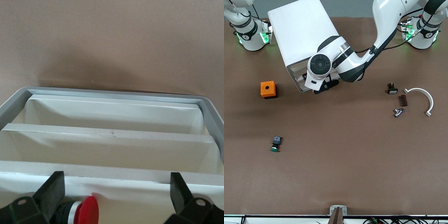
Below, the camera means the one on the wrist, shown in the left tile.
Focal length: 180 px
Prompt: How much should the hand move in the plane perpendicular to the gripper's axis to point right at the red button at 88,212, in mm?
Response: 23 mm left; 18 mm down

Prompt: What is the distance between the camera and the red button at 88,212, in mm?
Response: ~149 mm

